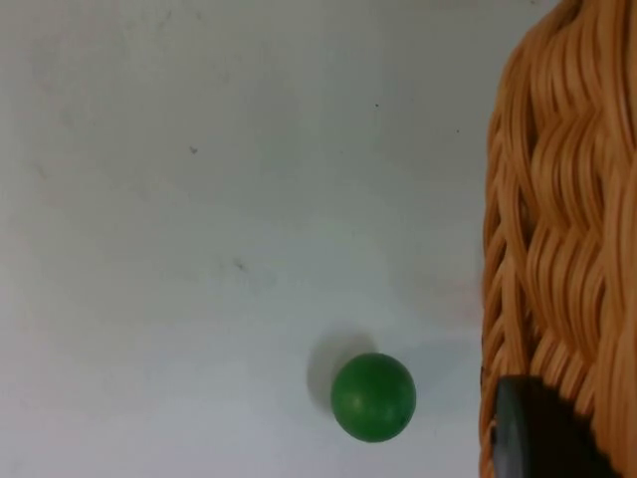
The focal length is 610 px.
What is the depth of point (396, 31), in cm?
33.3
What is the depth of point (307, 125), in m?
0.313
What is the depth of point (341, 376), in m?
0.314
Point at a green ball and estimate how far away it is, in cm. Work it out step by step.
Position in the image: (372, 388)
Endpoints: (373, 354), (373, 441)
Size in pixels = 441 - 354 = 87 px
True size ~ 4.3 cm
Depth = focal length * true size / size in pixels = 610 * 4.3 / 87 = 30.1 cm
